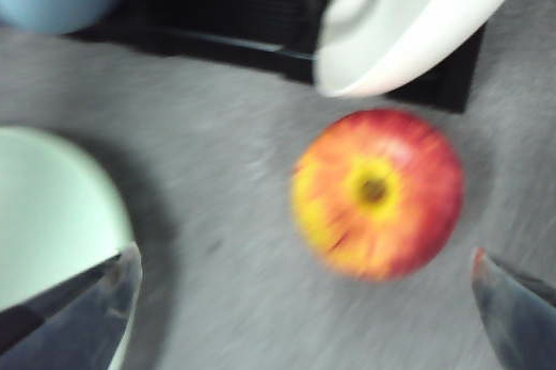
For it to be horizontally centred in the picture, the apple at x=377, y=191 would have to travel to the left.
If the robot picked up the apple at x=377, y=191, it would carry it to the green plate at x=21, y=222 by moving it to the left in the frame.
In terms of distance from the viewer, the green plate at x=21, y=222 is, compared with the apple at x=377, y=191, farther.
